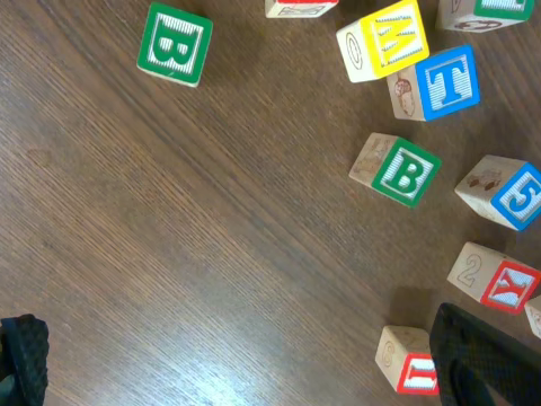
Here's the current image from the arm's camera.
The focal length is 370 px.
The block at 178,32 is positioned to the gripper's left.
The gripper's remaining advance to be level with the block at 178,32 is 11.8 centimetres.
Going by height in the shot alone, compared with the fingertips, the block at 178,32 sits higher.
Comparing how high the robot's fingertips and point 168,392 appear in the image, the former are higher.
